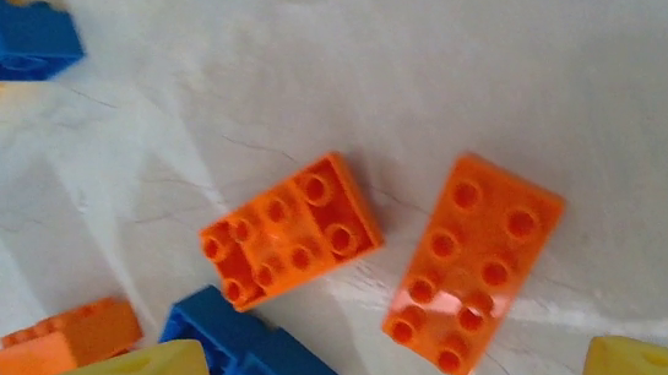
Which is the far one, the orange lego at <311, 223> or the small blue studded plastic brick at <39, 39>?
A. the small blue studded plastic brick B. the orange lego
A. the small blue studded plastic brick

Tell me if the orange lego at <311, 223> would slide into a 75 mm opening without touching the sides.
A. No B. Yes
B. Yes

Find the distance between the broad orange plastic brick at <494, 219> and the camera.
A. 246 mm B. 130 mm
B. 130 mm

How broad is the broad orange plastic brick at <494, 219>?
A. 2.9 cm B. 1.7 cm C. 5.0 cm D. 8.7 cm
A. 2.9 cm

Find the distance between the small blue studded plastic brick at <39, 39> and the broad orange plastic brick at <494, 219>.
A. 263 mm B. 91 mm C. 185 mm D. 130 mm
C. 185 mm

